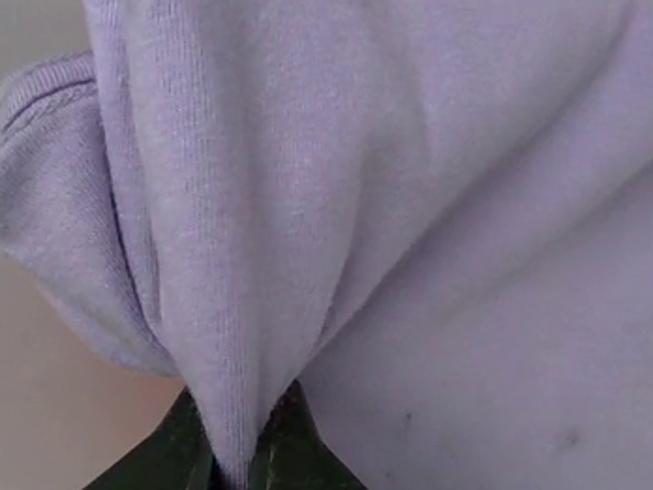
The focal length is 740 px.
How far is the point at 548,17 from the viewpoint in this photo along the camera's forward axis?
0.154 metres

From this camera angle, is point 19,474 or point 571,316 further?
point 19,474

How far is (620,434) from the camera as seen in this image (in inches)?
7.55

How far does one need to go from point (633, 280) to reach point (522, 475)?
0.056 metres

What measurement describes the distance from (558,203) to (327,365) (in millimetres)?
62

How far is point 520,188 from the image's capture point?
164 millimetres

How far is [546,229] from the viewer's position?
16.8 centimetres

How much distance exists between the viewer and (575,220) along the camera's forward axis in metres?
0.173

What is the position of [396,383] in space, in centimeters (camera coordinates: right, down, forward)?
(1.6, 3.1, 16.4)

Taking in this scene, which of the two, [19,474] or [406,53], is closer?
[406,53]

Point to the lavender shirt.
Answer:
[441,192]

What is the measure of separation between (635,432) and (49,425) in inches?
10.99

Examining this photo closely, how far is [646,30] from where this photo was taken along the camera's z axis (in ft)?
0.553

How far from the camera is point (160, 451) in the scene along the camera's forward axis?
9.8 cm

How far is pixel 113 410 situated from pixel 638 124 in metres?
0.315

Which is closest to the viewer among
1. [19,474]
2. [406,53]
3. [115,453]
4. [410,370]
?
[406,53]

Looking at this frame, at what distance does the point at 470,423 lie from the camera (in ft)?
0.569

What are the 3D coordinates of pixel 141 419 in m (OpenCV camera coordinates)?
(-0.107, 0.100, 0.412)
